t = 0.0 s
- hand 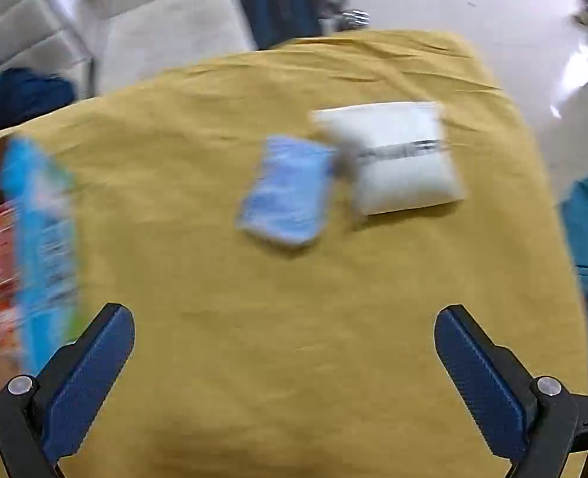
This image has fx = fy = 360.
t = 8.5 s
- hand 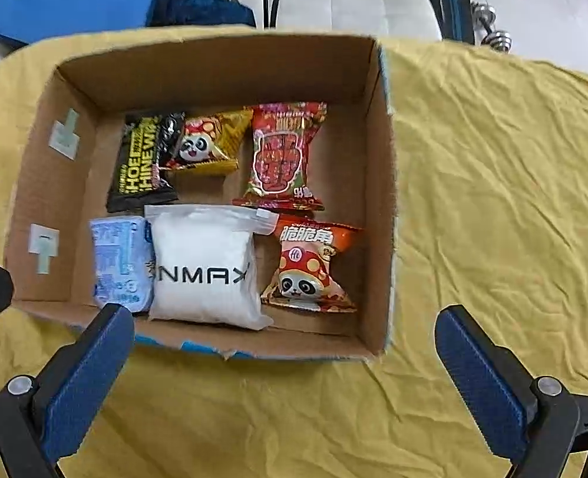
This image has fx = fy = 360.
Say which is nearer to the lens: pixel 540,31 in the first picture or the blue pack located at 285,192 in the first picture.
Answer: It's the blue pack located at 285,192 in the first picture.
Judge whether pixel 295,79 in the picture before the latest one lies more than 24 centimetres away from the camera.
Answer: Yes
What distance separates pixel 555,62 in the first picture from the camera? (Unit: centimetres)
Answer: Around 126.1 centimetres.
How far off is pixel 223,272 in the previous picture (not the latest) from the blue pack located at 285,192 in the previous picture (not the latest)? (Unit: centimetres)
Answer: Straight line: 9.3 centimetres.
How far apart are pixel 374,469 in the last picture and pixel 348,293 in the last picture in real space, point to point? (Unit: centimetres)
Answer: Best guess: 18.6 centimetres.
